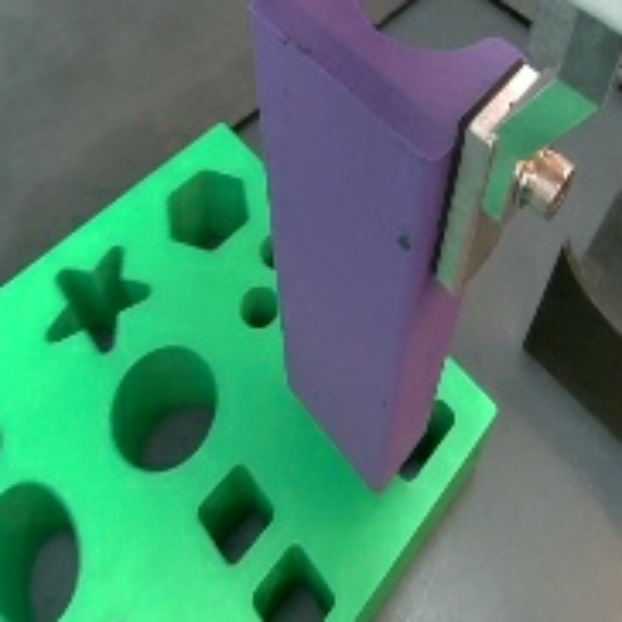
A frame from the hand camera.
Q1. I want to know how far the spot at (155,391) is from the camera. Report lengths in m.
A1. Approximately 0.302 m.

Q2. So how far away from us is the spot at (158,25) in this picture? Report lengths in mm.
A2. Roughly 393 mm from the viewpoint.

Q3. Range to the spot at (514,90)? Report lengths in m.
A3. That's 0.111 m.

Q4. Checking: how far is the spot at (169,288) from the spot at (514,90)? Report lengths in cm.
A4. ~22.8 cm

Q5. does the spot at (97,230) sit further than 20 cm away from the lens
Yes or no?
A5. Yes

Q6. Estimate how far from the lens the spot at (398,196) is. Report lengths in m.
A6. Roughly 0.118 m from the viewpoint.

